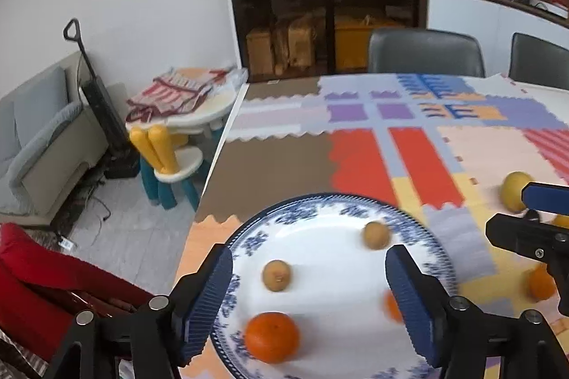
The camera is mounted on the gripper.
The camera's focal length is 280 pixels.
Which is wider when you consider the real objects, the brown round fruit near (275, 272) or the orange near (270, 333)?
orange
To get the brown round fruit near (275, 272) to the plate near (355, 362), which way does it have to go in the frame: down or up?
down
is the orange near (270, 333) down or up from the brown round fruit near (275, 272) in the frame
down
